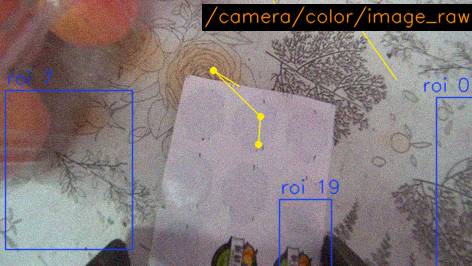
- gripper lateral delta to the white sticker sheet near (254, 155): Right: 1.3 cm
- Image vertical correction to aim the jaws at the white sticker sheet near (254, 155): Up
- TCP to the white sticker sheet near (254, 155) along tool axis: 2.6 cm
